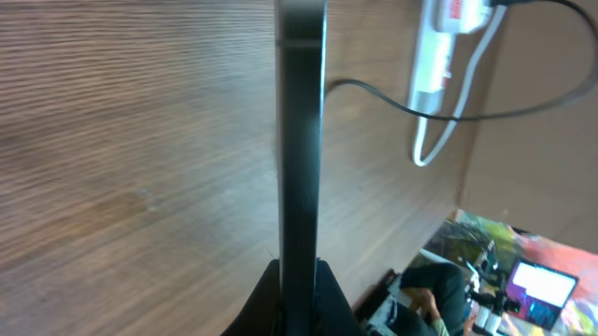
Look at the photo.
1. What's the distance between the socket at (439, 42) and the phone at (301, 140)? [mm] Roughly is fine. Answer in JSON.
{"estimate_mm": 360}
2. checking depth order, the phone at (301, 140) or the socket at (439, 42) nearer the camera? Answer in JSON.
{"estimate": "phone"}
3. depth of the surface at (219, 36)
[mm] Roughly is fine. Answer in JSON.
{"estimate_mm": 176}
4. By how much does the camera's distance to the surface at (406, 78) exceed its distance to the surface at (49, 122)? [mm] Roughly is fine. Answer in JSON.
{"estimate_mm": 237}
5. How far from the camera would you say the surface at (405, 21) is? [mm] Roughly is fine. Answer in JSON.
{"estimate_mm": 324}
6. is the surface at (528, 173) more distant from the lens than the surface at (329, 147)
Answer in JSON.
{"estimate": true}
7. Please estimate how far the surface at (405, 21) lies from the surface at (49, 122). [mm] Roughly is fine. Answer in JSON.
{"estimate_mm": 326}
